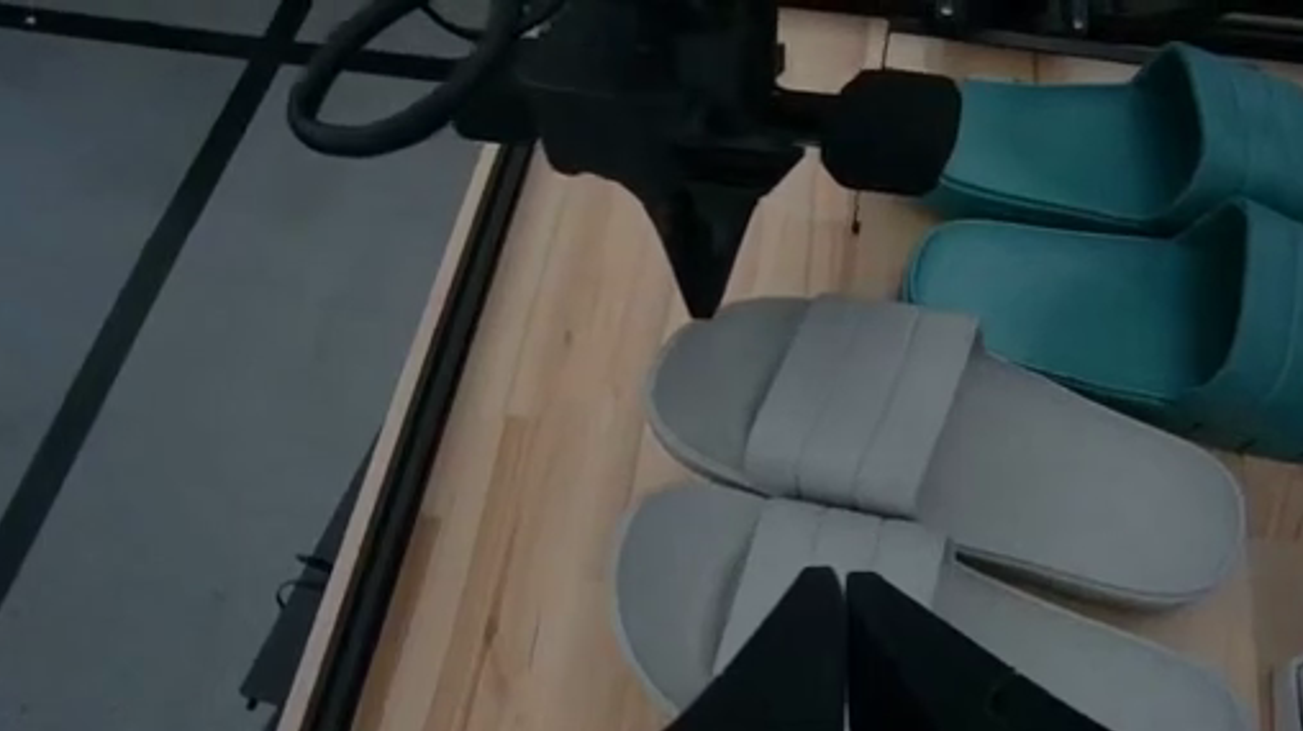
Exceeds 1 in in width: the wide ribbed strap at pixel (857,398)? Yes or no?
yes
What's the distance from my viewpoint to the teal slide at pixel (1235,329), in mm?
364 mm
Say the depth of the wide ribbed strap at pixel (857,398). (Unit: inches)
13.0 in
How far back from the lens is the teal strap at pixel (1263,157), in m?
0.386 m
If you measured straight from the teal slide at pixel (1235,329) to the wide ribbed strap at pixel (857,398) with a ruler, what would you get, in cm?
17.7 cm
